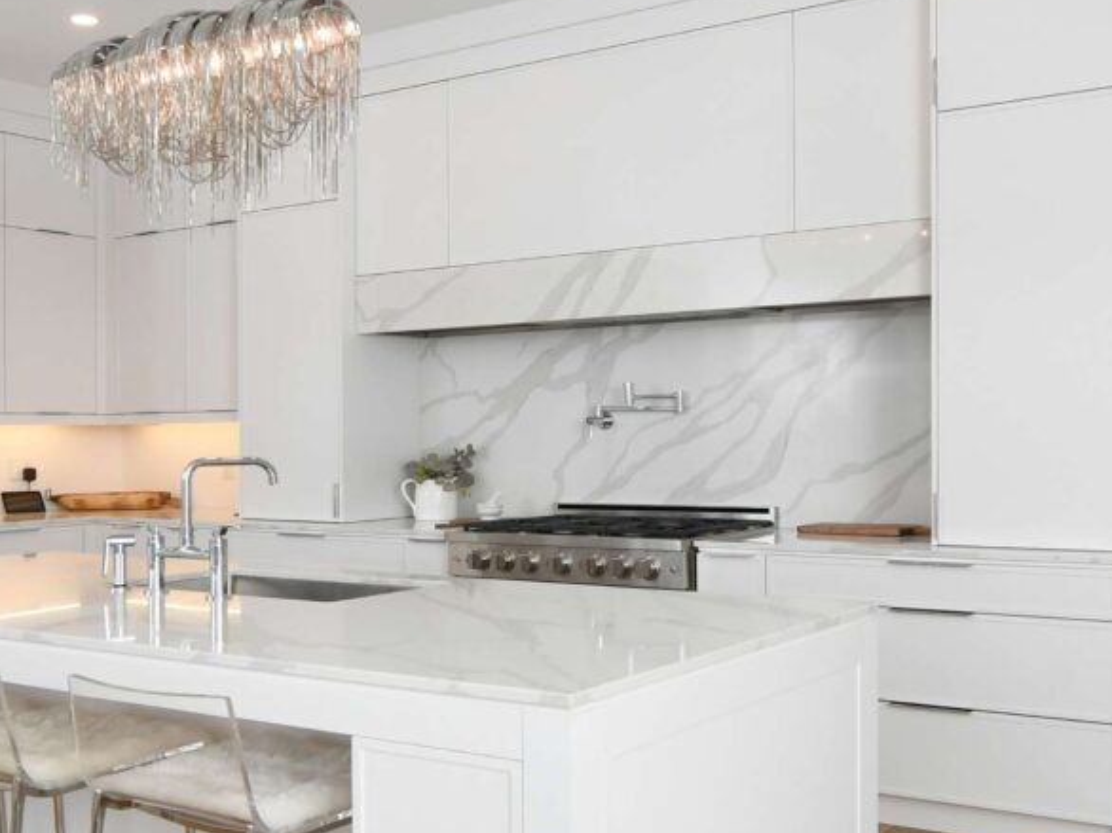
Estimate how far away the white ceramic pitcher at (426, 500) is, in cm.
575.0
